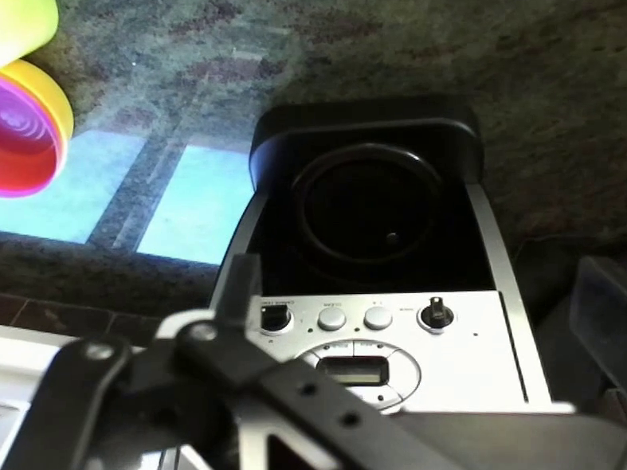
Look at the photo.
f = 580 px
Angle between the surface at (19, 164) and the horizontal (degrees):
67
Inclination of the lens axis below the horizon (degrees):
51
